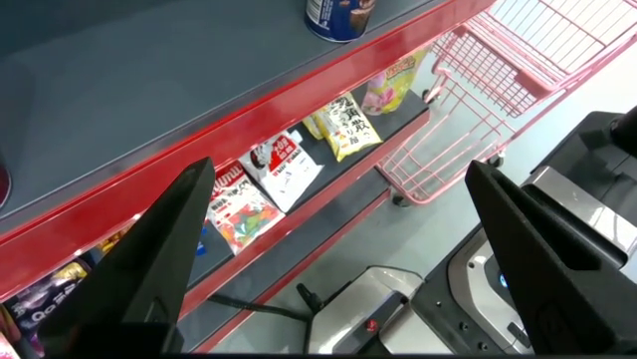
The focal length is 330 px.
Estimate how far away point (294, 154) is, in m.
0.70
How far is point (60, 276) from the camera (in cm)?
53.9
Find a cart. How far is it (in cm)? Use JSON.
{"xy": [512, 73], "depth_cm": 71.8}
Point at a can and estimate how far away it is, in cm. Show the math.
Location: (336, 18)
Endpoints: (306, 21), (367, 21)
Size in pixels = 367 − 306 = 61 px
Actual size ≈ 6.0 cm
Depth = focal length × actual size / size in pixels = 330 × 6.0 / 61 = 32.5 cm
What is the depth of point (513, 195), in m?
0.10
